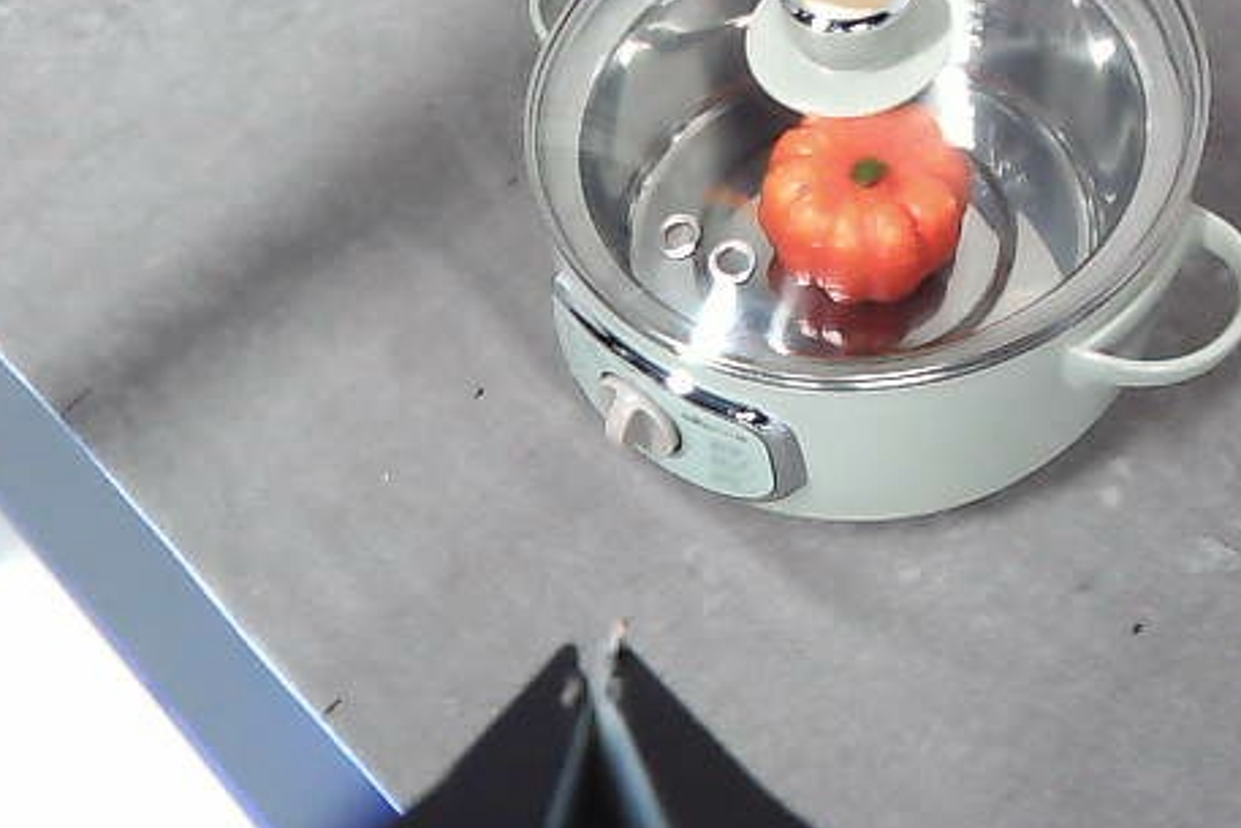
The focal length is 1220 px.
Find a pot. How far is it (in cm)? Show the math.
Location: (873, 443)
Endpoints: (556, 266), (1210, 97)
Span in pixels = sqrt((1210 - 556)^2 + (266 - 97)^2) = 675 px
Physical span ≈ 22.9 cm
Distance = focal length * physical span / span in pixels = 1220 * 22.9 / 675 = 41.4 cm
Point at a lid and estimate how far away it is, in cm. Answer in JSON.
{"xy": [642, 115], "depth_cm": 53.0}
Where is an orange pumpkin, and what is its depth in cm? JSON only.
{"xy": [867, 204], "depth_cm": 46.6}
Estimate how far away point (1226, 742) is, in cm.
45.5
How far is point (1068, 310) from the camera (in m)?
0.396
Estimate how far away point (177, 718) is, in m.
0.536
